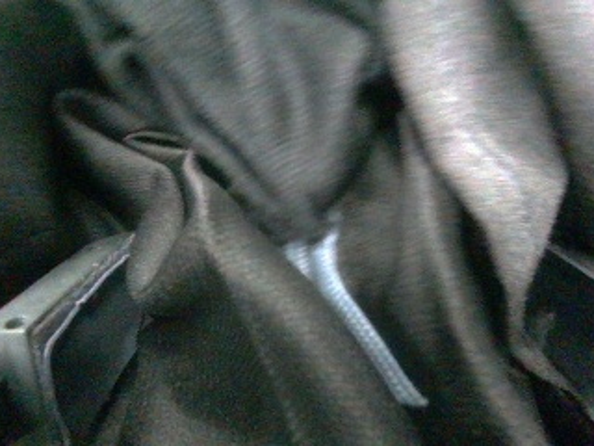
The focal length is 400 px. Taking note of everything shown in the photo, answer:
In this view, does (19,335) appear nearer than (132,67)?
Yes

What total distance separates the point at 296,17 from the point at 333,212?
1.72 inches

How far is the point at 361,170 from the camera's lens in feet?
0.295

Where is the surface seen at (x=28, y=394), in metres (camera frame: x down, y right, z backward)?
(0.027, -0.042, -0.062)

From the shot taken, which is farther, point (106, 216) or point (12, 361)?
point (106, 216)

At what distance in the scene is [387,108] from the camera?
9.0 centimetres

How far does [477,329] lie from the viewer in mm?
71

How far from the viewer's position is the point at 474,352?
70 mm

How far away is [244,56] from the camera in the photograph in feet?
0.293

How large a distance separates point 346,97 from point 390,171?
1.9 centimetres

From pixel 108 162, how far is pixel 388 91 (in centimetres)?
6.5

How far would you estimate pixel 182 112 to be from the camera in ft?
0.309

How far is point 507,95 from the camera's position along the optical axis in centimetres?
7.6

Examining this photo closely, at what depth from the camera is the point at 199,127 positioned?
0.306ft

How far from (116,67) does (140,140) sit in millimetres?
19

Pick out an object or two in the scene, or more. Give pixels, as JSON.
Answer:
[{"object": "pale braided drawcord", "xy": [351, 322]}]

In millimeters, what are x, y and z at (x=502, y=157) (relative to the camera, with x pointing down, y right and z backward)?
(-12, 37, -73)
